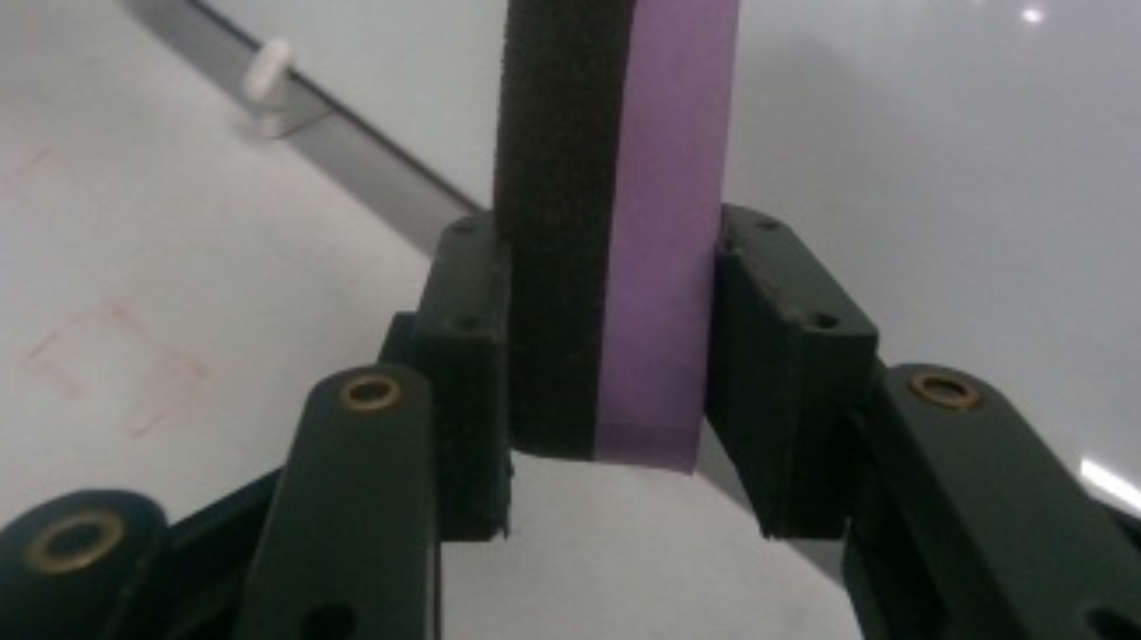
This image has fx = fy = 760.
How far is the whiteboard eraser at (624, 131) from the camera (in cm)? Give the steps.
Physical size ~ 2.9 cm
Endpoints: (497, 120), (727, 141)
Size in pixels = sqrt((727 - 497)**2 + (141 - 120)**2) = 231 px
Depth = focal length * physical size / size in pixels = 760 * 2.9 / 231 = 9.5 cm
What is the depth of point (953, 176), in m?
0.171
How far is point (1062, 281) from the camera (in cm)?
16.0
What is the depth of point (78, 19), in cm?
31.4
